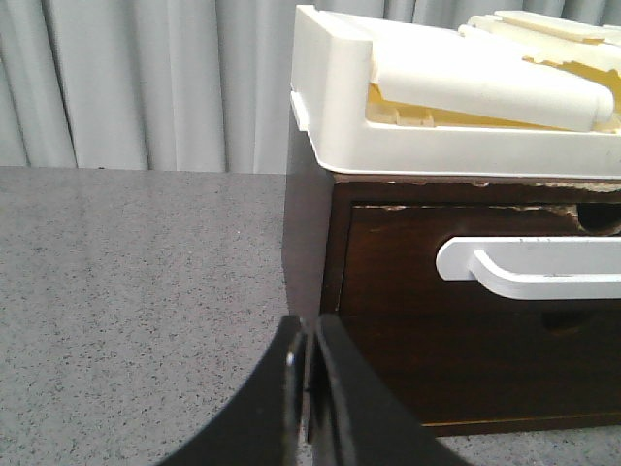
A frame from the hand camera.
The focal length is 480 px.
Tell me the distance between the camera and the white handle at column 528, row 268.
1. 0.14 m
2. 0.29 m
2
What's the z-distance of the drawer at column 397, row 262 from the camera?
1. 0.29 m
2. 0.20 m
1
Who's closer to the camera, the spot at column 87, row 316 or the spot at column 582, row 421?
1. the spot at column 582, row 421
2. the spot at column 87, row 316
1
How far is the spot at column 80, row 279 from where the picture was taken?
1. 0.27 m
2. 0.97 m
3. 0.51 m
4. 1.84 m
3
The spot at column 582, row 385 is how far from the camera?
1. 0.69 m
2. 0.19 m
3. 1.33 m
4. 0.36 m
4
quick q: the spot at column 340, row 82 farther from cam than the spot at column 551, row 344?
1. Yes
2. No
2
Does the gap between the lens and the spot at column 522, row 49 exceed 0.1 m?
1. No
2. Yes
2
Determine the distance from the drawer at column 397, row 262 to the spot at column 582, row 385.
1. 0.12 m
2. 0.51 m
3. 0.31 m
4. 0.19 m
4
